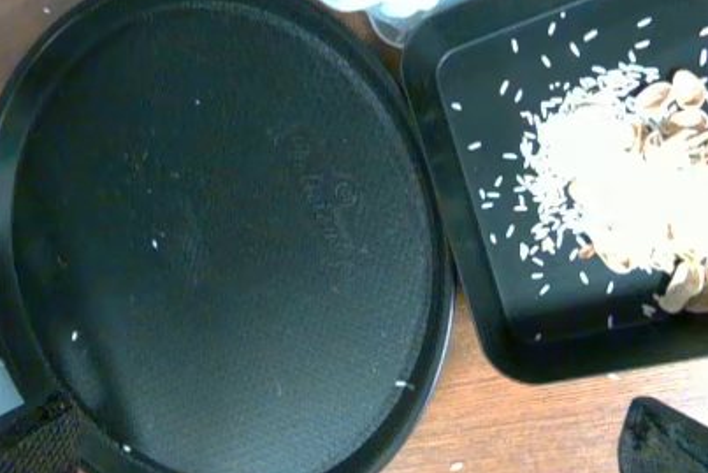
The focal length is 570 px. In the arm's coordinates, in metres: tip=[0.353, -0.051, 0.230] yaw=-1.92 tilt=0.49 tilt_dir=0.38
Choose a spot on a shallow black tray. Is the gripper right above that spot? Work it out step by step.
Shallow black tray: at (492, 305)
Where the gripper would land: (491, 250)
Error right in the image ~ 0.002 m
Error up in the image ~ -0.029 m
Image right, in the arm's axes = (cos(yaw), sin(yaw)) = (cos(-1.92), sin(-1.92)) = (-0.342, -0.940)
Image up, in the arm's axes = (-sin(yaw), cos(yaw)) = (0.940, -0.342)
Move = error right * image right + error up * image up = 0.002 * (-0.342, -0.940) + (-0.029) * (0.940, -0.342) = (-0.028, 0.008) m
New position = tip + move = (0.353, -0.051) + (-0.028, 0.008) = (0.325, -0.043) m
Length of the move = sqrt((-0.028)**2 + 0.008**2) = 0.029 m
Lined up (within 0.02 m)? 0.029 >= 0.02, so no
